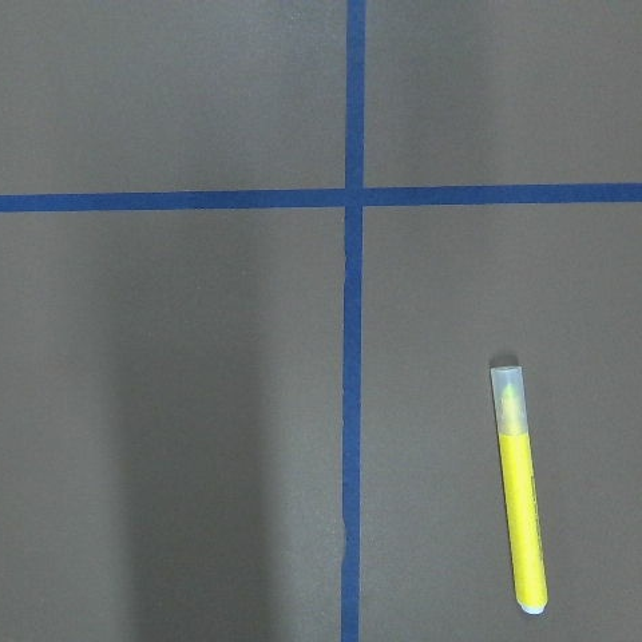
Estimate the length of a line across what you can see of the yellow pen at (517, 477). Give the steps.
True size ≈ 13.4 cm
Edge pixels: (505, 366), (533, 613)
Apparent size = √((533 - 505)² + (613 - 366)²) = 249 px
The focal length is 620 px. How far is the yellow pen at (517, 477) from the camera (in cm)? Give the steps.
Distance = focal length × true size / apparent size = 620 × 13.4 / 249 = 33.4 cm
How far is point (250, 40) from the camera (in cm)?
34.6
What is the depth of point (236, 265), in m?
0.35
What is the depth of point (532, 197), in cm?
33.3
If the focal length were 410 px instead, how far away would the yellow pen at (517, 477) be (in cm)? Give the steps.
Distance = focal length × true size / apparent size = 410 × 13.4 / 249 = 22.1 cm
